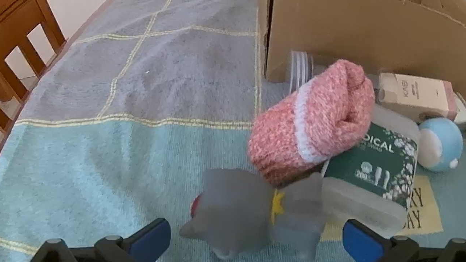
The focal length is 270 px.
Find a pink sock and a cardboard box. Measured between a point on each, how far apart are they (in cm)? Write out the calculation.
Pink sock: at (323, 118), depth ≈ 13.1 cm
Cardboard box: at (400, 20), depth ≈ 18.3 cm
Gap in the image plane ≈ 13.0 cm
Depth gap = 18.3 - 13.1 = 5.2 cm
Straight-line distance = √(gap in the image plane² + depth gap²) = √(13.0² + 5.2²) = 14.0 cm
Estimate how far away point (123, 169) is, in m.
0.18
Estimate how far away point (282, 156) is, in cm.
15.9
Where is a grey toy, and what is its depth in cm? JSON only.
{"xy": [238, 213], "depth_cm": 13.5}
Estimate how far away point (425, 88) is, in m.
0.21
